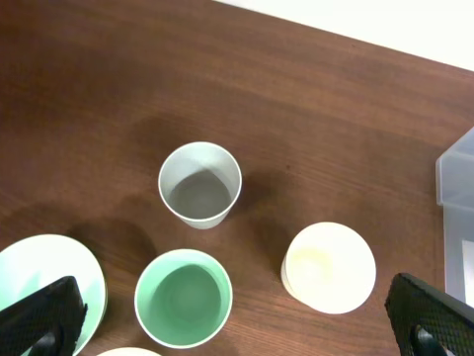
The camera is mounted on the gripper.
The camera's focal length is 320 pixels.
**If the gripper must move toward the white cup at (x=329, y=266), should it shift right or left in the camera image?**
Right

**Working leftmost-first in the camera view, which should be grasped before the other, the green cup at (x=184, y=296) or the white cup at (x=329, y=266)?**
The green cup

